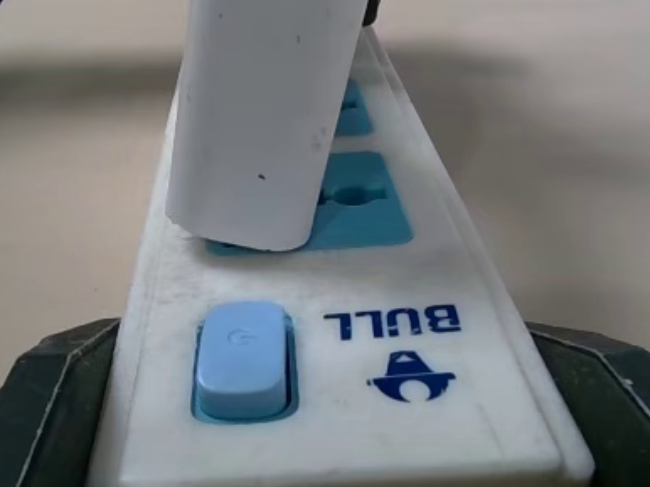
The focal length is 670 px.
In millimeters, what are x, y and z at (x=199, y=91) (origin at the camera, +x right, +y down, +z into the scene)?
(-16, -19, 82)

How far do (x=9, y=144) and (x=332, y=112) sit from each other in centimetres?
17.6

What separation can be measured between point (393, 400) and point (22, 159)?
0.182 m

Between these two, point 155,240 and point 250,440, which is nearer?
point 250,440

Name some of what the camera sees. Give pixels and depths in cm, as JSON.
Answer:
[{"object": "white charger", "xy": [265, 76], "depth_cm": 8.1}, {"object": "strip", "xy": [324, 381], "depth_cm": 7.6}]

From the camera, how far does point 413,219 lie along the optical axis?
0.104 metres

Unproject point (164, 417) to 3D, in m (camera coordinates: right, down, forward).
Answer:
(-0.018, 0.019, 0.071)

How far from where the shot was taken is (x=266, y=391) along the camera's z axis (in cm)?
7.0

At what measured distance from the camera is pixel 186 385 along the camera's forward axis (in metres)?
0.075

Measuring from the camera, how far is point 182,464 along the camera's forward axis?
0.217ft

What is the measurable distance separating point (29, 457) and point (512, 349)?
55mm

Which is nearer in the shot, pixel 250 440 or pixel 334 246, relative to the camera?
pixel 250 440

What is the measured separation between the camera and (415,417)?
0.237 feet

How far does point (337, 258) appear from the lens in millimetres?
94

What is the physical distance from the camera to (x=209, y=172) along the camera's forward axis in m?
0.088

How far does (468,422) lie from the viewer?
7.2 centimetres

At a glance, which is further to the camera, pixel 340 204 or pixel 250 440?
pixel 340 204
